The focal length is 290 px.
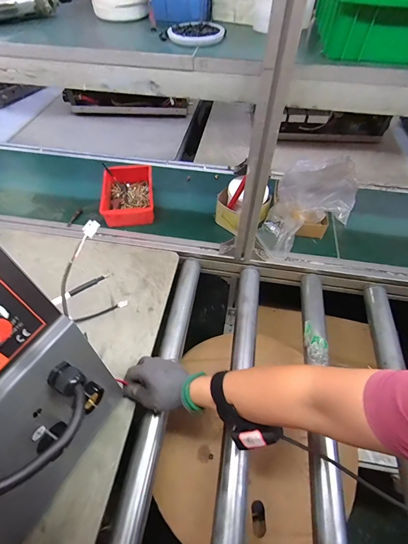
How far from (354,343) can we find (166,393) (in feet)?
2.31

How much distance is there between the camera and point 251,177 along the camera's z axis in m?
0.52

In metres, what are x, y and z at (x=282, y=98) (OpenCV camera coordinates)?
(0.114, -0.251, 0.420)

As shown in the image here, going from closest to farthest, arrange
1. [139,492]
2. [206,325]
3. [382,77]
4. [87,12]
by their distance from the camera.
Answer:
[382,77], [139,492], [87,12], [206,325]

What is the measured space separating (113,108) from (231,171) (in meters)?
0.57

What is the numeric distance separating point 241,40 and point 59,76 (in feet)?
0.98

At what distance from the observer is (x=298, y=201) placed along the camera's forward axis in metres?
0.74

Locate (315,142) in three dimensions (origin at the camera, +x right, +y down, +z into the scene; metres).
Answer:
(0.393, -0.456, 1.024)

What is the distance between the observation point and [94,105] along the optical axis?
110.4 centimetres

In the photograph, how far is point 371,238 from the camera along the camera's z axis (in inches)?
28.98

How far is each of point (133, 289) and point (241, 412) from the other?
1.222 ft

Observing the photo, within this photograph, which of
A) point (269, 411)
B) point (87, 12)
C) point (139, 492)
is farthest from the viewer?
point (87, 12)

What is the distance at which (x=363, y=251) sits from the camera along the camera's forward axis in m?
0.76

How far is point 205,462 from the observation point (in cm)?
58.3

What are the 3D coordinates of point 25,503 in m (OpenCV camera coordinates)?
(-0.240, 0.313, 0.392)

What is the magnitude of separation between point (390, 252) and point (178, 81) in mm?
637

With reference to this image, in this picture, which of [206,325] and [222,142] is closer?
[222,142]

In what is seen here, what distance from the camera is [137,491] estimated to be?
1.506 ft

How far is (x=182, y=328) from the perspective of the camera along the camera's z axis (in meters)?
0.62

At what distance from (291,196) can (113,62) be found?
495 mm

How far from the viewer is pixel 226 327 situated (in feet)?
2.97

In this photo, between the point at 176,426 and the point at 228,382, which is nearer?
the point at 228,382

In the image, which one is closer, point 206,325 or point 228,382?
point 228,382
